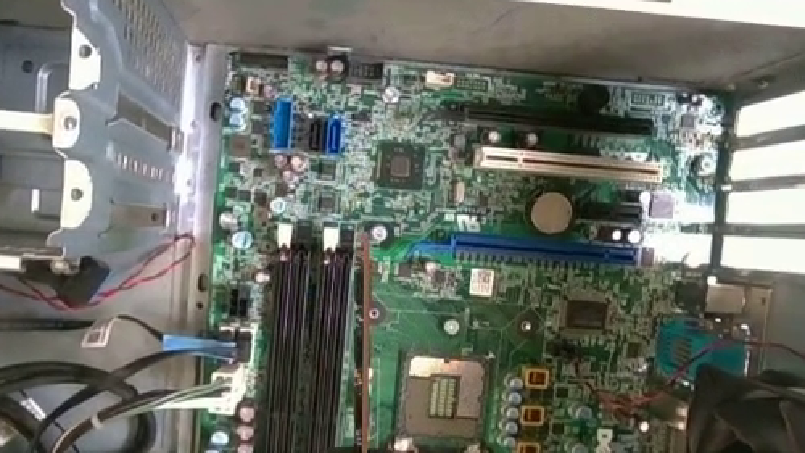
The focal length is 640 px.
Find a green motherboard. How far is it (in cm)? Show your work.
Pixel: (532, 210)
Opposite edges: (211, 279), (684, 322)
Size in the image = sqrt((684 - 211)**2 + (322 - 279)**2) = 475 px
Physical size ~ 23.4 cm
Depth = focal length * physical size / size in the image = 640 * 23.4 / 475 = 31.5 cm
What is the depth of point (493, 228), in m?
0.310
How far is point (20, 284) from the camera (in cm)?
31.4
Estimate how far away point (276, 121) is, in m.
0.301
